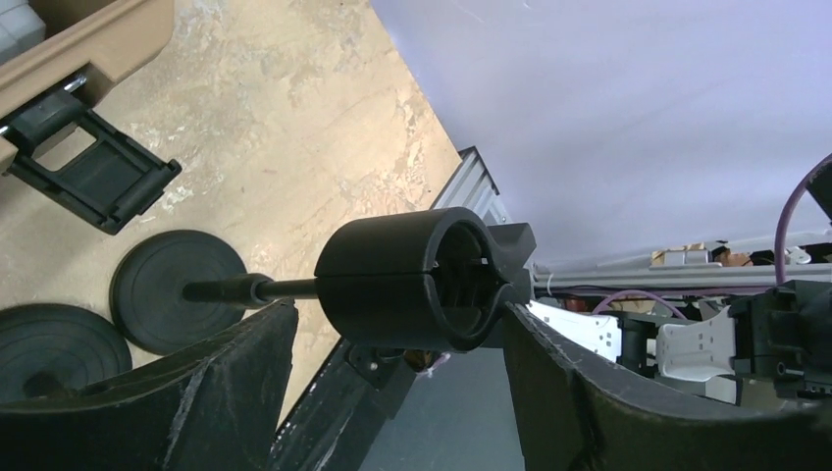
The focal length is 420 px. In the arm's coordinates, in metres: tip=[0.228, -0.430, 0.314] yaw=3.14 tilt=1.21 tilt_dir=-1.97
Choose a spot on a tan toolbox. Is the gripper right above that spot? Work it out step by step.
Tan toolbox: pixel (108, 34)
Going straight down, the gripper lands at: (162, 315)
Error right in the picture ≈ -0.081 m
Error up in the picture ≈ 0.128 m
Picture right, in the arm's axes = (cos(yaw), sin(yaw)) = (cos(3.14), sin(3.14)) = (-1.000, 0.002)
Picture up, in the arm's axes = (-sin(yaw), cos(yaw)) = (-0.002, -1.000)
Move = error right · picture right + error up · picture up = -0.081 · (-1.000, 0.002) + 0.128 · (-0.002, -1.000) = (0.081, -0.128) m
New position = tip + move = (0.228, -0.430) + (0.081, -0.128) = (0.309, -0.558) m
Length of the move = √(0.081² + (-0.128)²) = 0.151 m
Lined up (within 0.02 m)? 0.151 ≥ 0.02, so no
